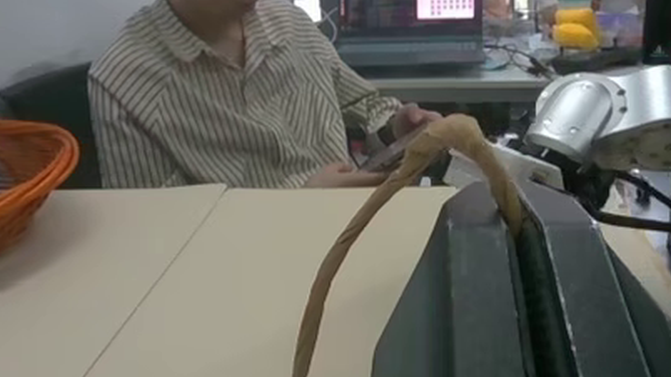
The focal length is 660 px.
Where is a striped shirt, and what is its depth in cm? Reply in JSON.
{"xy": [182, 117], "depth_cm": 90.2}
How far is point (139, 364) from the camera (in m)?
0.43
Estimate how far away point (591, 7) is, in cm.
139.9
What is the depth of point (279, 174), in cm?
96.8
